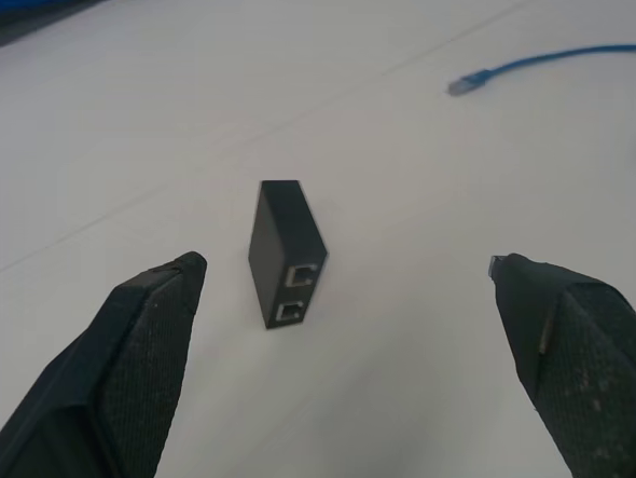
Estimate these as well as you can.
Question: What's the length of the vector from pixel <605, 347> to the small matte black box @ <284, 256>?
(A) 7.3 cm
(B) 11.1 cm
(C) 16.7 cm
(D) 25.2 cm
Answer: B

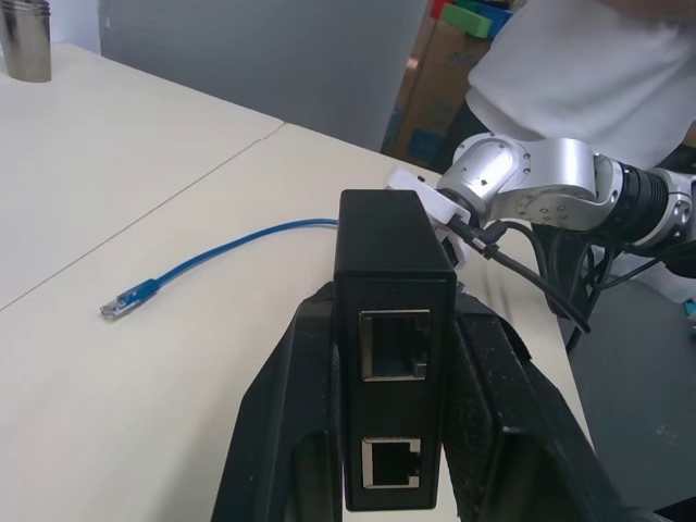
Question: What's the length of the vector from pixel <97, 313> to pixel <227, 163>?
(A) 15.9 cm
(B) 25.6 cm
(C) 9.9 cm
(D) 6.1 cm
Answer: B

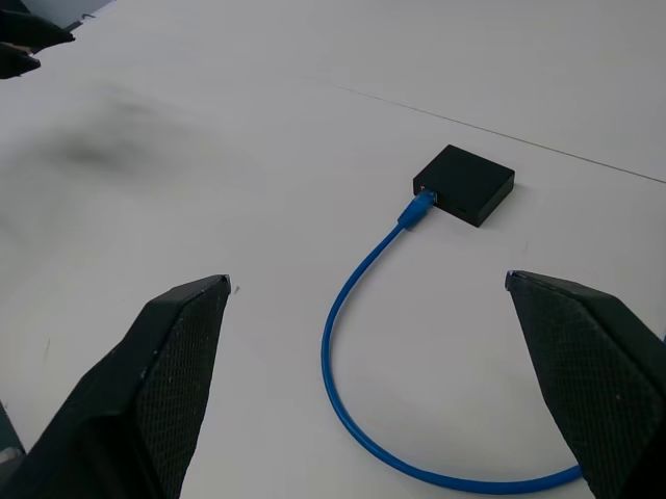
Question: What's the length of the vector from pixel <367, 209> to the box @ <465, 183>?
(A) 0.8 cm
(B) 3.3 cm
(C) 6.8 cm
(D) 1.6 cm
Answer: C

